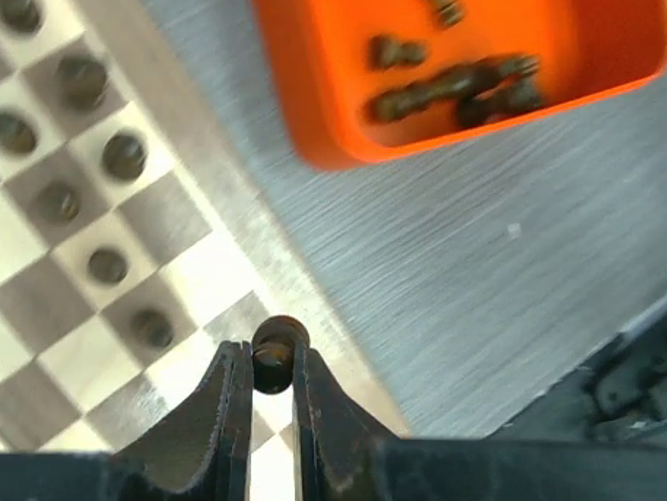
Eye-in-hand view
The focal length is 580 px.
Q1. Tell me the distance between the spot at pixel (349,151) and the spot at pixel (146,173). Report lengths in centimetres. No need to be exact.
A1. About 8 centimeters

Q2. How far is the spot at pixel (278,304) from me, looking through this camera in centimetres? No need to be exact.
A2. About 25 centimeters

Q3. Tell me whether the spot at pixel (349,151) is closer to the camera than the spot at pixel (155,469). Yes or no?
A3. No

